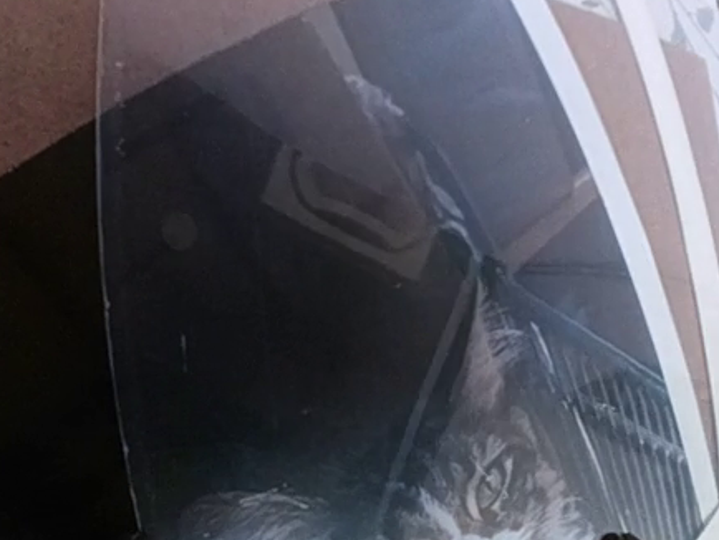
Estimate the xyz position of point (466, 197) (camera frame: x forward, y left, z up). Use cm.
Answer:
(14.0, -2.7, 1.8)

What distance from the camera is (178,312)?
10.2 centimetres

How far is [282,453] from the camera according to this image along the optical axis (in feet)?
0.37

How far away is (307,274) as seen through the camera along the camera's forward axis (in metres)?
0.12

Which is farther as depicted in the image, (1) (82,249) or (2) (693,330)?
(2) (693,330)

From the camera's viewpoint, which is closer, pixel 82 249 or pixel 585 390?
pixel 82 249

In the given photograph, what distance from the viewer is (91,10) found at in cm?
9.3

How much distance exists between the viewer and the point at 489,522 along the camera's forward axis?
0.14m

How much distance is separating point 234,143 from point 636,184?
0.14 metres

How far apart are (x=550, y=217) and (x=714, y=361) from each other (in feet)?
0.44

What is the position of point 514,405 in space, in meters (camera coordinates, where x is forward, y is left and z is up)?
(0.147, -0.042, -0.037)

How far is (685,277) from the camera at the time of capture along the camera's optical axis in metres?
0.20

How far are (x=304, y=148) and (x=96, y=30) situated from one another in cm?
4.9

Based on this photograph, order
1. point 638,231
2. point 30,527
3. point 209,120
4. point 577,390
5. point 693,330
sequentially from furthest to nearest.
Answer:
point 693,330 > point 638,231 > point 577,390 > point 209,120 > point 30,527

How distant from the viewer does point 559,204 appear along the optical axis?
15.9 cm

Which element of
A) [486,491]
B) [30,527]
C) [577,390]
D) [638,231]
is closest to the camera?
[30,527]

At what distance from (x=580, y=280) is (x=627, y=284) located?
2.8 centimetres

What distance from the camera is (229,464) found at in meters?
0.11

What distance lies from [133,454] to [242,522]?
0.03 metres

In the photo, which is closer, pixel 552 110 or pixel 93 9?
pixel 93 9

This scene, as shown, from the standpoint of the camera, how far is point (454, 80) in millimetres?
139

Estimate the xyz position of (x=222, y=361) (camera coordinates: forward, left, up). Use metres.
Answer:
(0.106, 0.026, -0.018)

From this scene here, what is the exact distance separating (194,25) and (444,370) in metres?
0.10
